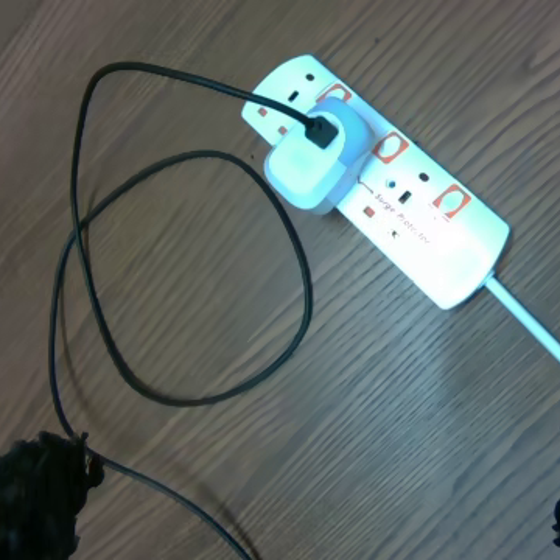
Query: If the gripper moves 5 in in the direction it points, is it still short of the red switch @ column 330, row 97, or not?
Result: Yes.
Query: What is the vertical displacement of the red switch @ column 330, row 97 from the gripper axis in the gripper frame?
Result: Up by 1.7 in.
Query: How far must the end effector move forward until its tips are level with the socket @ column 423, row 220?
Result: About 9.1 in.
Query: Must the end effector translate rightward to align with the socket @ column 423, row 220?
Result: Yes.
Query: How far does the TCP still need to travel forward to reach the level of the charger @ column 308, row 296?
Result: About 10.0 in.
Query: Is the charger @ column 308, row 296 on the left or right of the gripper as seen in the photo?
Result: Left.
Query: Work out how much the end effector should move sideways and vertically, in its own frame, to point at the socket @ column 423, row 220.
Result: Right by 2.2 in, then down by 1.1 in.
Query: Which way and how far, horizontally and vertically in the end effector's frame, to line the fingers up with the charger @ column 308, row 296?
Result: Left by 0.8 in, then down by 3.6 in.
